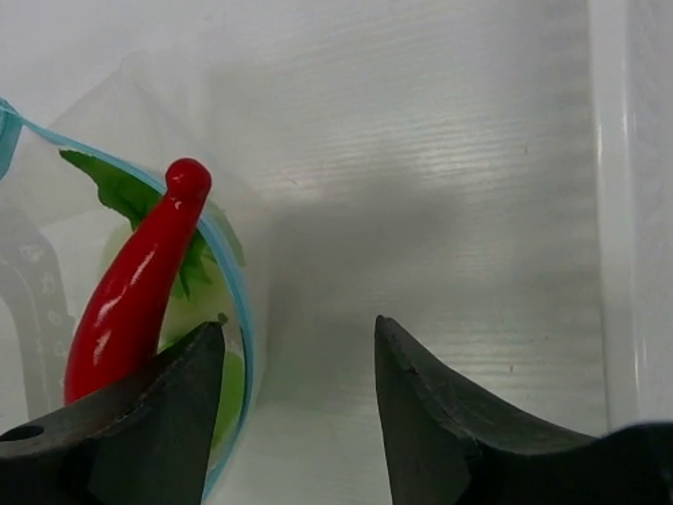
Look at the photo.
| depth reading for the point at x=154, y=90 | 30.0 cm |
| depth at the chili located at x=139, y=291 | 12.5 cm |
| depth order the point at x=523, y=99 vs the point at x=49, y=455 - farther | the point at x=523, y=99 |
| closer: the point at x=536, y=57 or the point at x=334, y=386 | the point at x=536, y=57 |
| line length the chili located at x=139, y=291 to the point at x=322, y=68 | 16.8 cm |
| depth at the point at x=305, y=91 | 26.1 cm |
